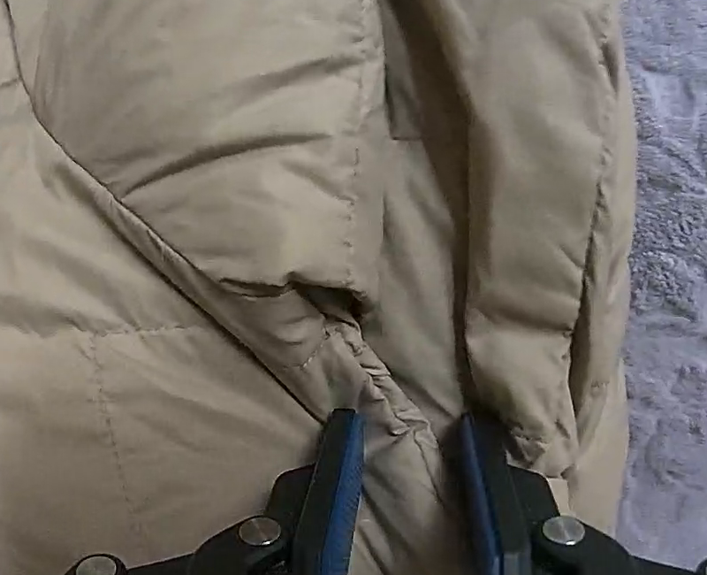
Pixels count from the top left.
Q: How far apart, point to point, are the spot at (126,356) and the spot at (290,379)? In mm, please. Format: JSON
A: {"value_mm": 45}
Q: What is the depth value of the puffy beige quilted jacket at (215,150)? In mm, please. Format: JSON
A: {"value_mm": 115}
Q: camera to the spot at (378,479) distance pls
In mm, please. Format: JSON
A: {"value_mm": 111}
